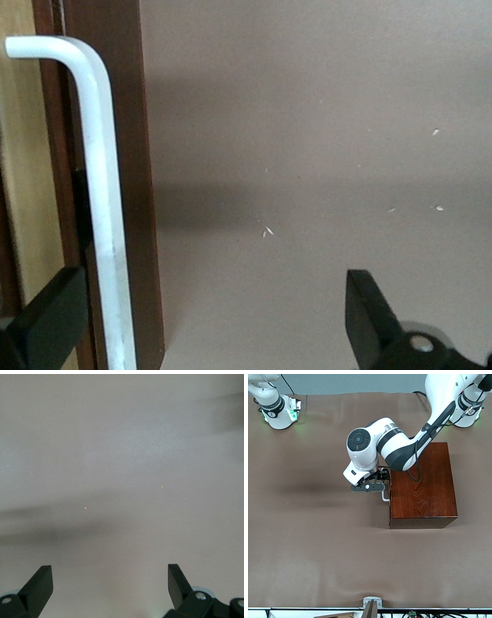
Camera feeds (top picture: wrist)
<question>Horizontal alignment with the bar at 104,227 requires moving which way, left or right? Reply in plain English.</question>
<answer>The lateral correction needed for the bar at 104,227 is to the left.</answer>
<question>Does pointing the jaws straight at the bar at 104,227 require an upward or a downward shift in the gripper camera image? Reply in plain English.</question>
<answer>From the wrist cam's viewpoint, getting the tool on the bar at 104,227 means going up.</answer>
